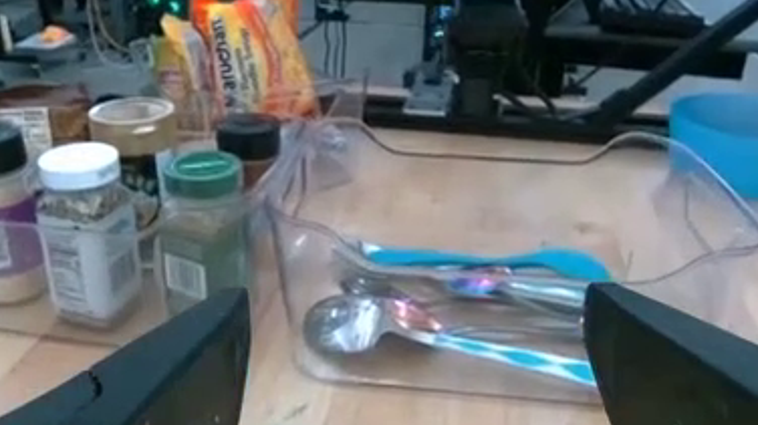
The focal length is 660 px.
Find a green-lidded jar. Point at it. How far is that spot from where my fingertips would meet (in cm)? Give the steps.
Where the fingertips would meet: pixel (412, 305), depth ≈ 11.0 cm
Green-lidded jar: pixel (200, 228), depth ≈ 36.3 cm
Forward = object depth − fingertip depth = 36.3 − 11.0 = 25.3 cm
Right of the fingertips ≈ -9.4 cm
Down from the fingertips ≈ 0.2 cm
Straight-line distance = √(forward² + right² + down²) = √(25.3² + (-9.4)² + 0.2²) = 27.0 cm
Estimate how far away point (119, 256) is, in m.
0.392
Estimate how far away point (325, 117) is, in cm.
63.3
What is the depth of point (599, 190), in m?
0.618
